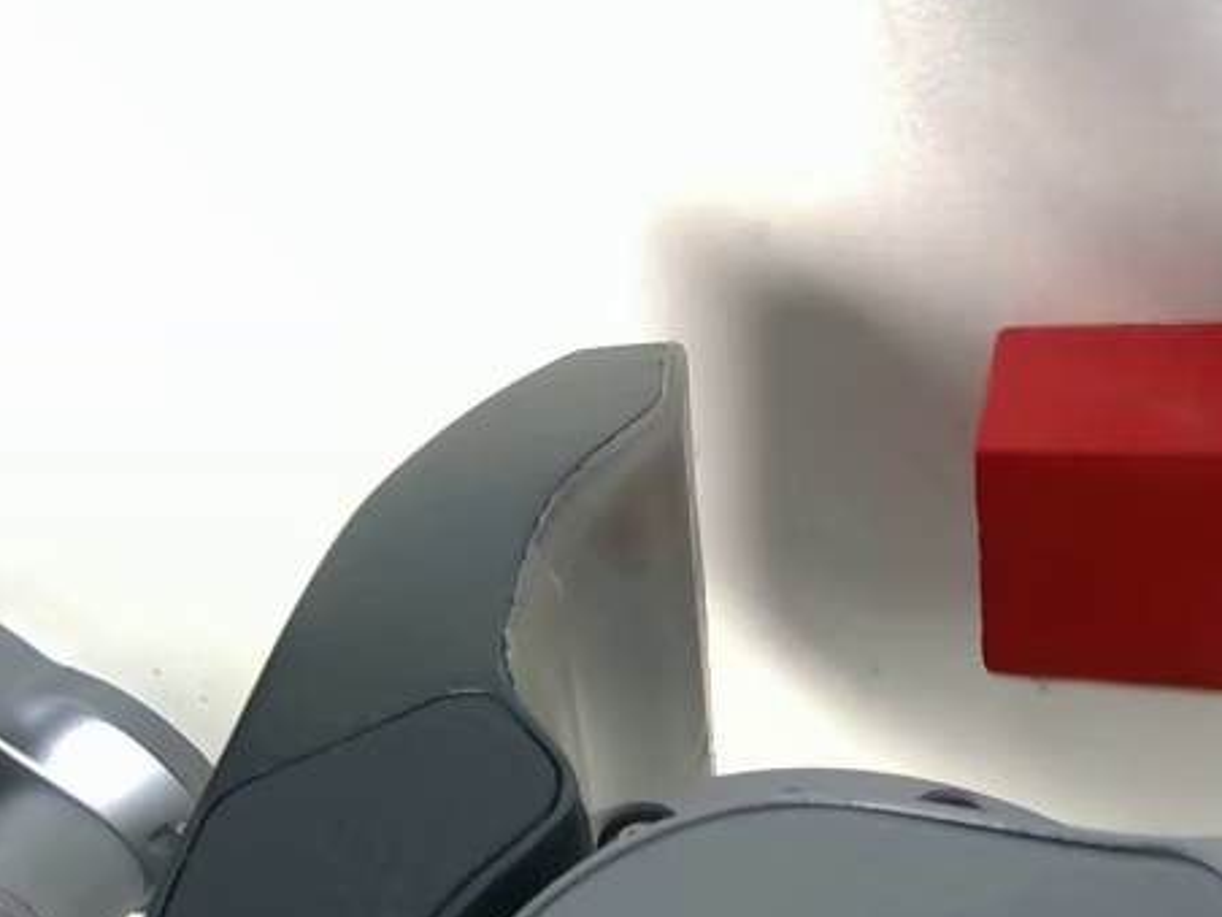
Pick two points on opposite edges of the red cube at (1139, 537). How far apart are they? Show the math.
Actual size ≈ 5.5 cm
Edge pixels: (1139, 325), (1139, 683)
Size in the image = 683 - 325 = 358 px
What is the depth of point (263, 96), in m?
0.199
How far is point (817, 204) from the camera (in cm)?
17.5
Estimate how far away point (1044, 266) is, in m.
0.168
